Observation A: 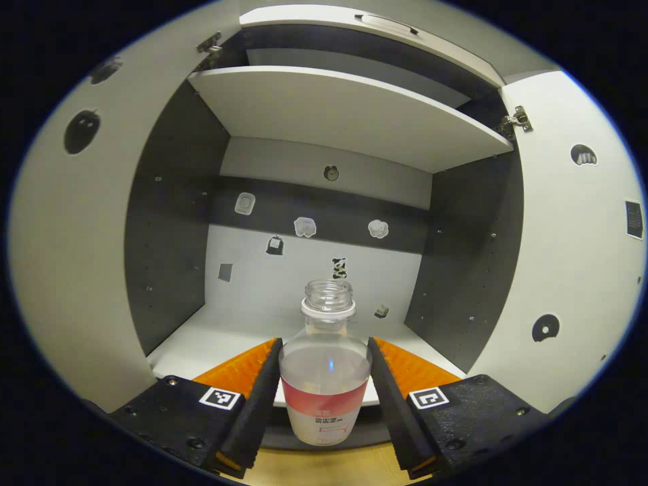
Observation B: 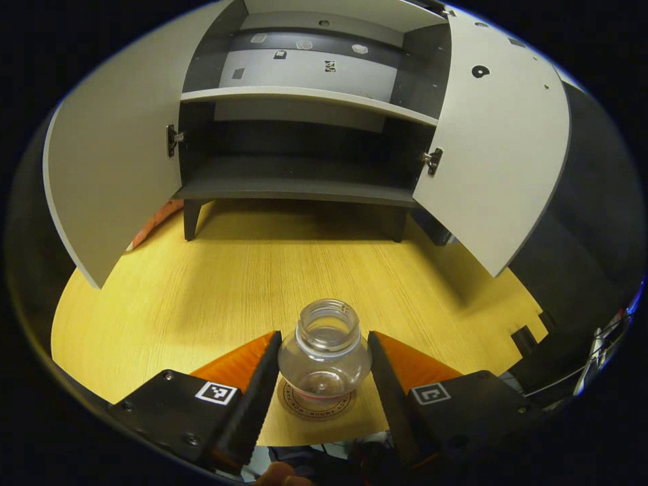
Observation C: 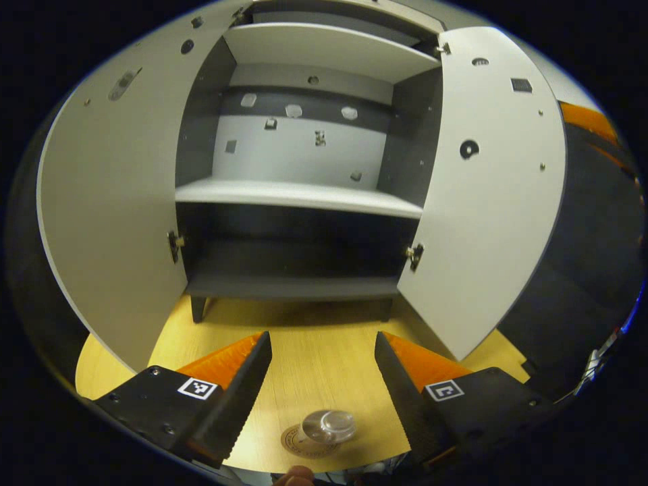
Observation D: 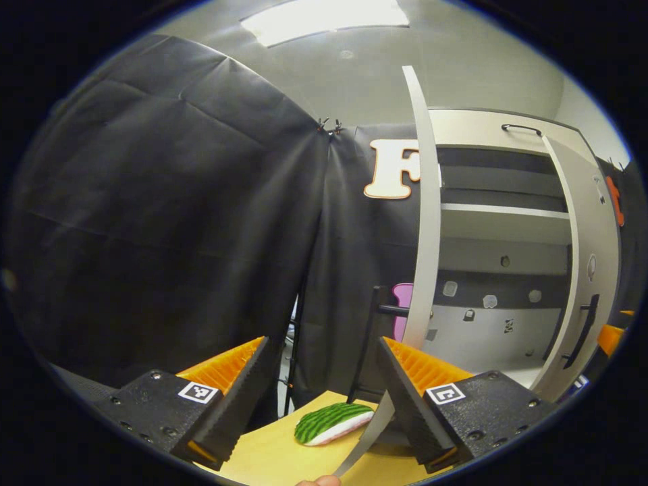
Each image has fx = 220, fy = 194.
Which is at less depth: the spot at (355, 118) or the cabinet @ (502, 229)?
the cabinet @ (502, 229)
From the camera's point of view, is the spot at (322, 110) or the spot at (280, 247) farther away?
the spot at (322, 110)
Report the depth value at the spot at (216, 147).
42.8 cm
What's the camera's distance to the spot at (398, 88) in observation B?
42.1 cm
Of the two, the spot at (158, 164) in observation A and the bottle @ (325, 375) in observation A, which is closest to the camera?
the bottle @ (325, 375) in observation A
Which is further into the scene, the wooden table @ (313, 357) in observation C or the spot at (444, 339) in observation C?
the wooden table @ (313, 357) in observation C
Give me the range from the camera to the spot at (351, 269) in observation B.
35.9 cm
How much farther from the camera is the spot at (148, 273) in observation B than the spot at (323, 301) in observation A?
15.8 cm
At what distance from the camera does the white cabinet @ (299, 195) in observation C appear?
33.2 cm
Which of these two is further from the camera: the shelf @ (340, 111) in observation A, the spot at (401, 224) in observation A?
the spot at (401, 224) in observation A
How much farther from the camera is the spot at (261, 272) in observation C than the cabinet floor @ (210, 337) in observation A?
10.5 cm
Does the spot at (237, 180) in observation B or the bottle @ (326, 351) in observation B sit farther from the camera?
the spot at (237, 180) in observation B
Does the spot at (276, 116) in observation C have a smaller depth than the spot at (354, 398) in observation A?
no
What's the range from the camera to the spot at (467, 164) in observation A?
33.7 cm
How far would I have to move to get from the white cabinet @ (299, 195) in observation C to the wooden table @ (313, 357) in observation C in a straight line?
32.7 cm
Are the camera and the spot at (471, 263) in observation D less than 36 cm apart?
no
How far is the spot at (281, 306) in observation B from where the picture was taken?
27.8 cm
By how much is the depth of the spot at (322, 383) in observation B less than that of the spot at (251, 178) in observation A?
31.8 cm
